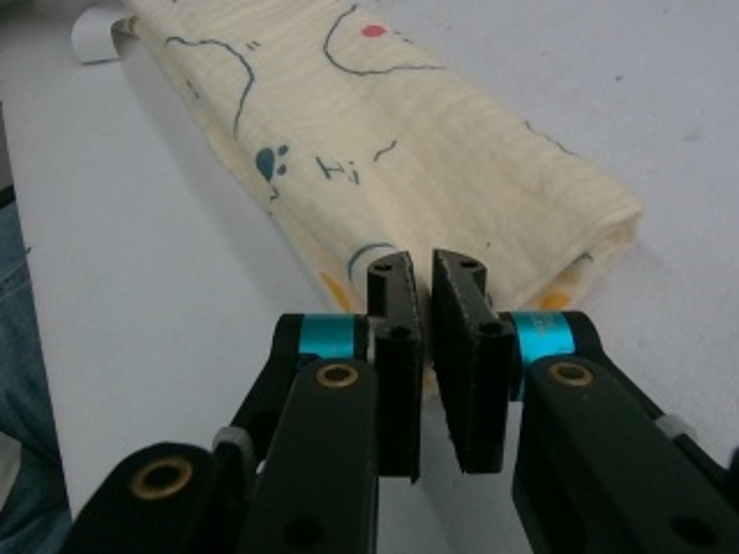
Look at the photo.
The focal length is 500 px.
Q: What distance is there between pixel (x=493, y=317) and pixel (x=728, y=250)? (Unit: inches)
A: 3.0 inches
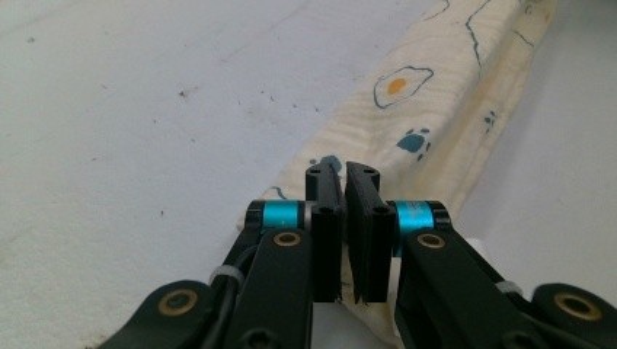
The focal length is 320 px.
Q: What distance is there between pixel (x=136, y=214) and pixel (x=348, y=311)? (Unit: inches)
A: 4.3 inches
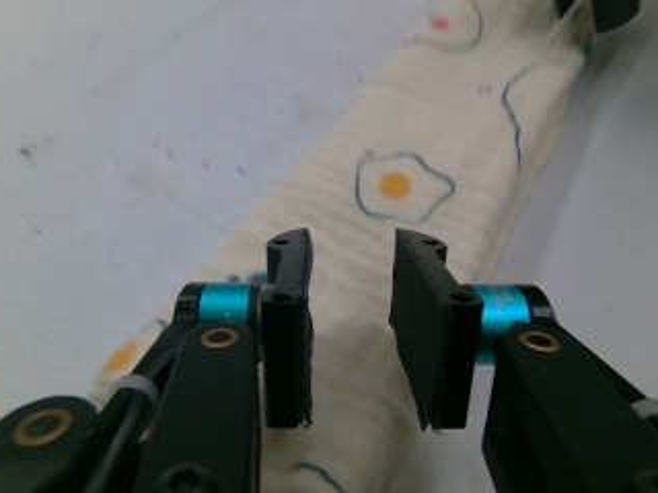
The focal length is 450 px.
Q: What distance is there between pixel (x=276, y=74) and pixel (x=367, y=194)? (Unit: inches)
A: 4.4 inches
